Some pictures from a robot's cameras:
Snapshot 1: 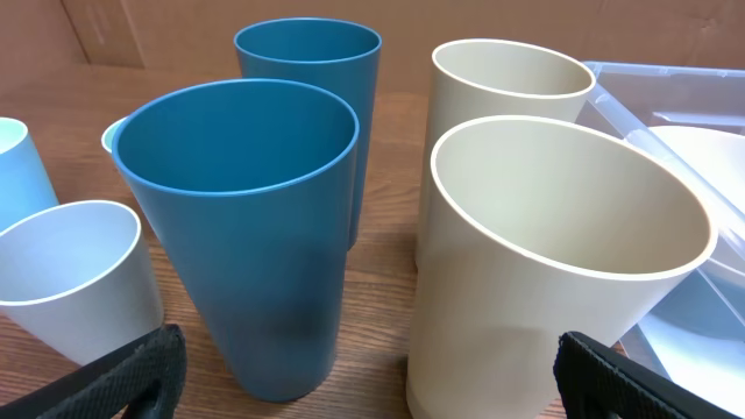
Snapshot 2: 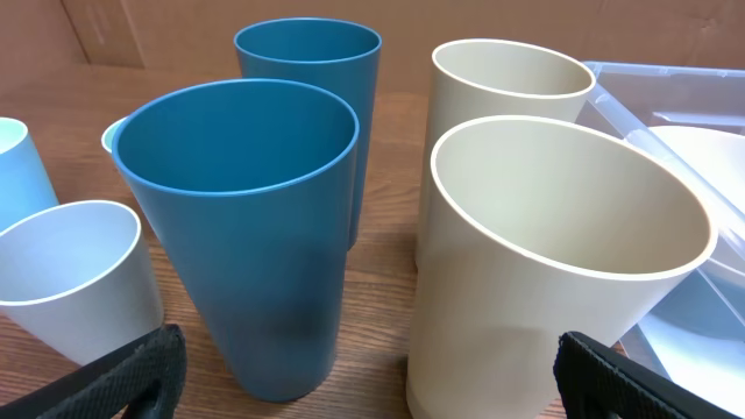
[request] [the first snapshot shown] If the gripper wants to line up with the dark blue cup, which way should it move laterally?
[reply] left
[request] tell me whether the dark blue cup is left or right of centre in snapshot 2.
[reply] left
